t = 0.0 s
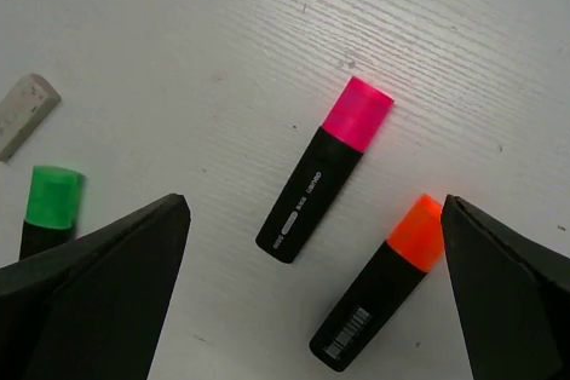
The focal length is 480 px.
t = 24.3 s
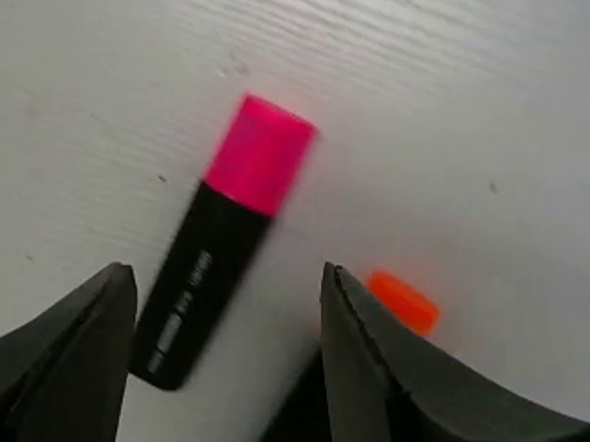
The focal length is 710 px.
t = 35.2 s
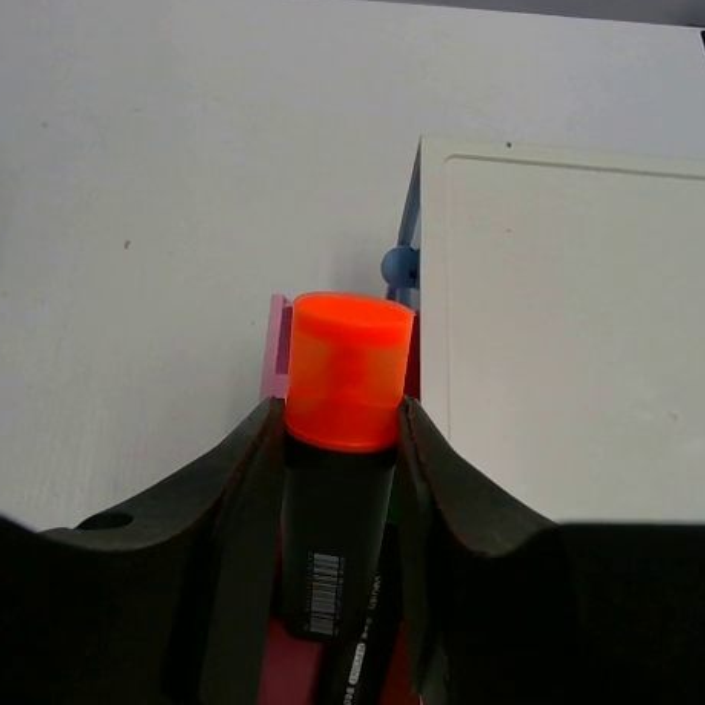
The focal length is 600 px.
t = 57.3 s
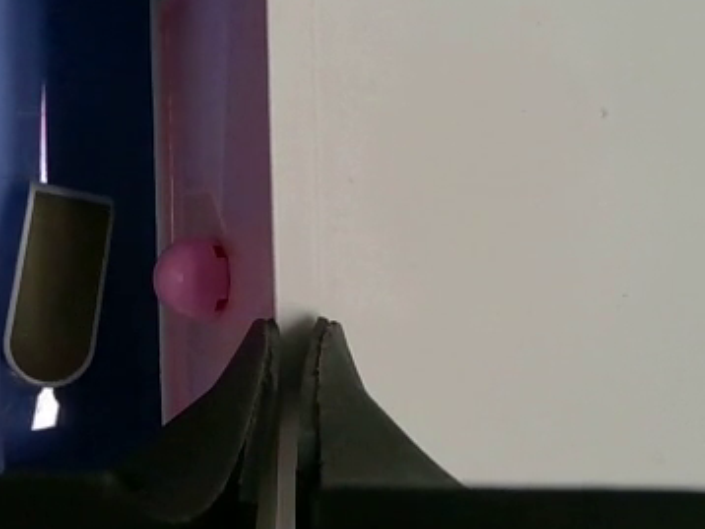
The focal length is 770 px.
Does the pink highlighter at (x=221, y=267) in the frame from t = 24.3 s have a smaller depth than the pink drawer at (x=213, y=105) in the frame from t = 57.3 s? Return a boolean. False
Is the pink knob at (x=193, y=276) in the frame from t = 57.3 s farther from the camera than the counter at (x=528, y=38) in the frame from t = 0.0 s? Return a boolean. False
